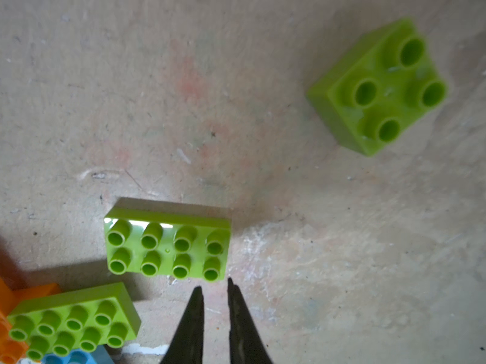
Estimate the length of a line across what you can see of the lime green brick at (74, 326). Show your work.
True span ≈ 3.3 cm
Edges: (68, 292), (78, 348)
Span in pixels = sqrt((78 - 68)^2 + (348 - 292)^2) = 57 px
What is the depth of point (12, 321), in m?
0.113
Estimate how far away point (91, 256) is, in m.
0.121
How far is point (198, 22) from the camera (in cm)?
8.1
